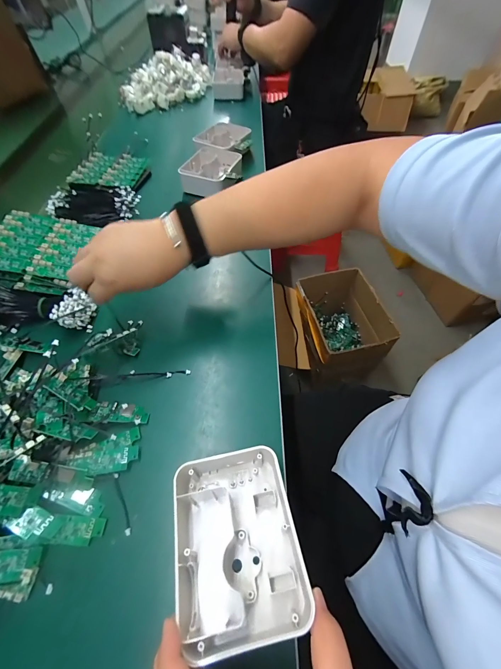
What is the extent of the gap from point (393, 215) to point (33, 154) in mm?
1542

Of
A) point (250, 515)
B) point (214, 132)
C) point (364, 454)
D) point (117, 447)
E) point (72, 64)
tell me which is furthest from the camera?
point (72, 64)

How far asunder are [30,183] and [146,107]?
2.639 feet

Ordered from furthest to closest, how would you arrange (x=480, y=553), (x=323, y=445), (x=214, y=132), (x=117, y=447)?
1. (x=214, y=132)
2. (x=323, y=445)
3. (x=117, y=447)
4. (x=480, y=553)

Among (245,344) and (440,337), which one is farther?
(440,337)

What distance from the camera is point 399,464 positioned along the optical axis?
0.261 metres

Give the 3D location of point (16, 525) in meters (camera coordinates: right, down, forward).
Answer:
(-0.211, 0.172, 0.241)

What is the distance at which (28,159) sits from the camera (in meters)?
1.147

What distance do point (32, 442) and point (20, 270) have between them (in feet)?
0.826

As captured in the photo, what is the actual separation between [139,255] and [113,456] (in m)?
0.217

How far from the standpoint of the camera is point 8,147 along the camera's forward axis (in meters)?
1.015

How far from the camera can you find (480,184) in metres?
0.199

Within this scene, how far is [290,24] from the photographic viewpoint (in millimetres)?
697

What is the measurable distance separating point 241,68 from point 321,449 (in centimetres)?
117.4

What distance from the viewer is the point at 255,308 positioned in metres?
0.445

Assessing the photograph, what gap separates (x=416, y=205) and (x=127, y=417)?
366 millimetres

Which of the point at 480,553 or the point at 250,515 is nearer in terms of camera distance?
the point at 480,553

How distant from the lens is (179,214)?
0.959 ft

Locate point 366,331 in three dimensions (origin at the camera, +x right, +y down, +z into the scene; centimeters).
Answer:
(43.8, -1.0, 100.9)

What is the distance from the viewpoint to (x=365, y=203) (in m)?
0.280

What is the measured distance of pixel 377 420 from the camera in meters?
0.412

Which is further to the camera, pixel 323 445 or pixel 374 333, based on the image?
pixel 374 333

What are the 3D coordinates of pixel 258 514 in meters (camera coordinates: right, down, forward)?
(0.008, 0.174, 0.259)
